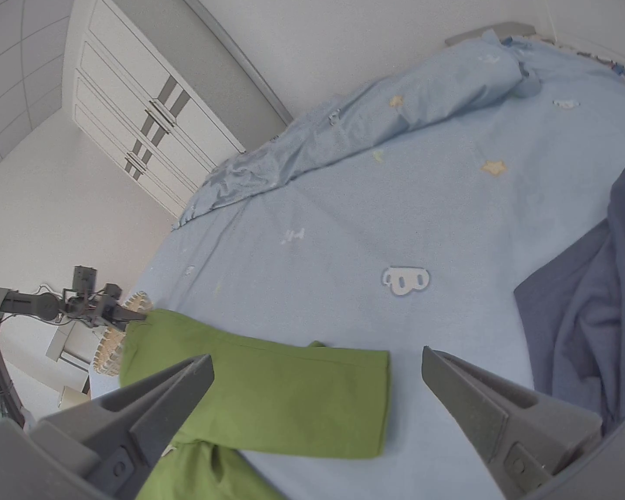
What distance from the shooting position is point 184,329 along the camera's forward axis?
33.6 centimetres

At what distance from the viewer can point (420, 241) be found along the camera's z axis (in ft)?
0.797

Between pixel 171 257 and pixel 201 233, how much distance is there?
21.4 cm

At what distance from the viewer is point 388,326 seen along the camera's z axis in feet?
0.676

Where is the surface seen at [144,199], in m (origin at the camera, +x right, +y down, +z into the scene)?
(-1.899, -0.563, 2.150)

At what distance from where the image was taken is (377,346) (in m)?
0.200

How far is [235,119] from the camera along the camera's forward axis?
1213 millimetres

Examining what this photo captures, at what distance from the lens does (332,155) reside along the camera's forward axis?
500 mm

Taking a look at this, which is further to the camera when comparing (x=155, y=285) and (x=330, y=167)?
(x=155, y=285)

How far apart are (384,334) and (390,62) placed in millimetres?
1456

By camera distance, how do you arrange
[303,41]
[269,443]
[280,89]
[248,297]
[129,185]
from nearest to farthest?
[269,443] → [248,297] → [303,41] → [280,89] → [129,185]

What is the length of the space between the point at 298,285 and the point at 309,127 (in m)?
0.489

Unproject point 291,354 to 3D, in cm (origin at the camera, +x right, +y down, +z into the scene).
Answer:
(-2.2, 10.7, 21.8)

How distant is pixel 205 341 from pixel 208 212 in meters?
0.741

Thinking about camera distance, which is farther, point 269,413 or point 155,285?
point 155,285

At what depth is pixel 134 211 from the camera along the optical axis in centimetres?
218.9

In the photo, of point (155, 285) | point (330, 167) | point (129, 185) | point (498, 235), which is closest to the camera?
point (498, 235)

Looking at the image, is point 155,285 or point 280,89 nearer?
point 155,285

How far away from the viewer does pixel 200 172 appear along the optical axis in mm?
1550

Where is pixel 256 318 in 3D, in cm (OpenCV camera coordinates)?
(-8.3, 10.2, 32.1)

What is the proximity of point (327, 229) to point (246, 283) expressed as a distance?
0.573 ft

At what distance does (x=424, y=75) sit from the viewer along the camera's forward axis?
382mm

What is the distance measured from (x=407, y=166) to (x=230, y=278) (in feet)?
1.281
